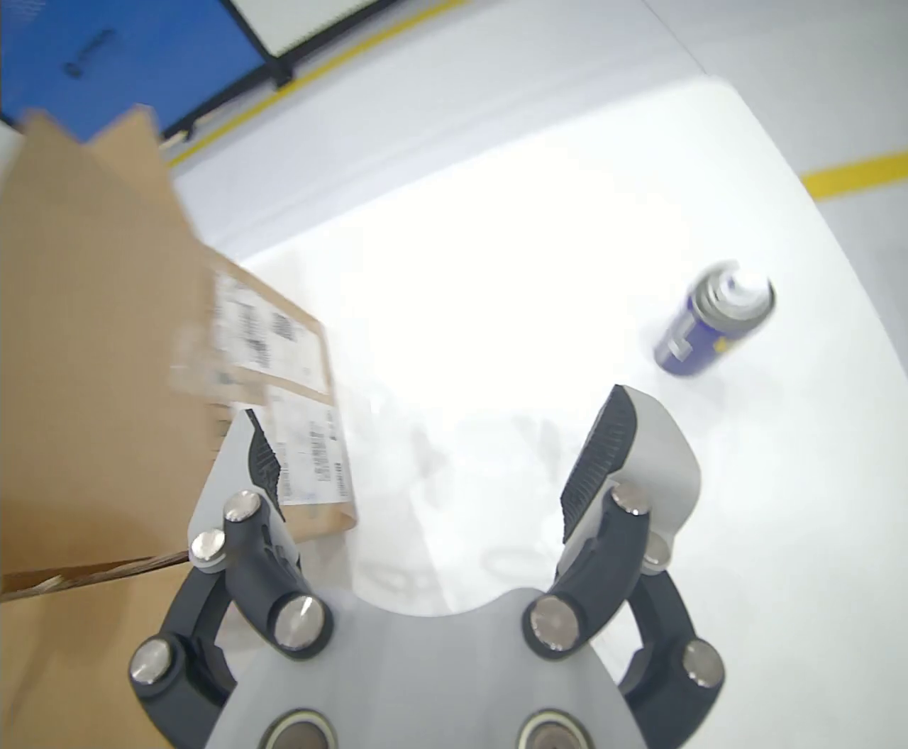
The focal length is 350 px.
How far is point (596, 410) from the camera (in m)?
0.29
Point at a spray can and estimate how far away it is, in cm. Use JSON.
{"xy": [709, 327], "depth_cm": 20.0}
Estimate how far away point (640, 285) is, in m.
0.30
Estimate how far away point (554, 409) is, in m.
0.30
